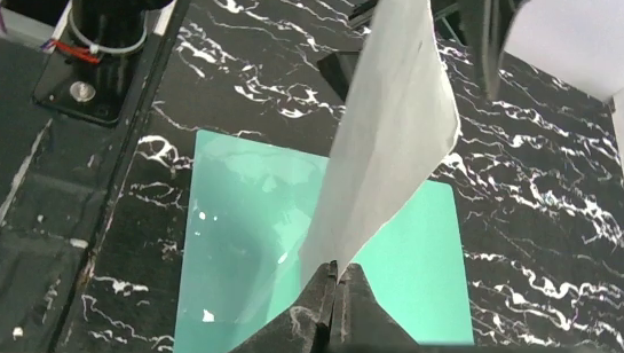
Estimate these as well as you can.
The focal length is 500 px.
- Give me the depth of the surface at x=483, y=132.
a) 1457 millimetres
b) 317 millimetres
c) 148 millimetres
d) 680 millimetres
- d)
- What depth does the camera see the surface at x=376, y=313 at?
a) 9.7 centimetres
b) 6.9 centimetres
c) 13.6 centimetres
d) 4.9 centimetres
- a)
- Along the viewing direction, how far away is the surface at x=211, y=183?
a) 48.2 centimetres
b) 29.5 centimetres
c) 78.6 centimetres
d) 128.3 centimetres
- a)
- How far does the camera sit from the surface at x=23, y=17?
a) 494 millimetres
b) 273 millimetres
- a)
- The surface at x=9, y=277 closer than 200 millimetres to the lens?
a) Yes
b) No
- b)
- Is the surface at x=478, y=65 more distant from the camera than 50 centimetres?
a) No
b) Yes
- a)
